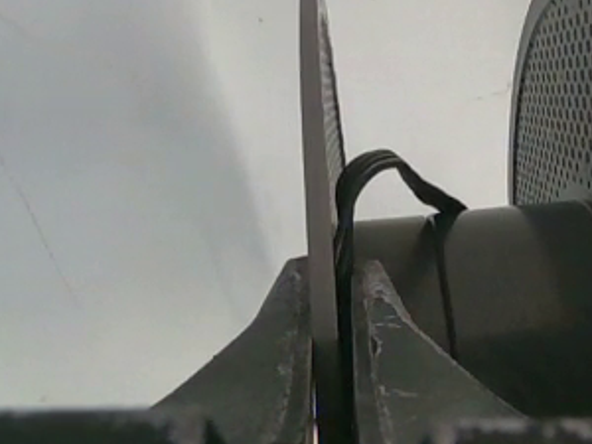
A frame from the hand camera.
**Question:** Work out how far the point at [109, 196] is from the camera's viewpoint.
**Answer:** 40.7 cm, roughly.

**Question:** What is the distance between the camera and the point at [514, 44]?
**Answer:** Depth: 48.1 cm.

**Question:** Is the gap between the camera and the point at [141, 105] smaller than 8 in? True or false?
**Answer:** false

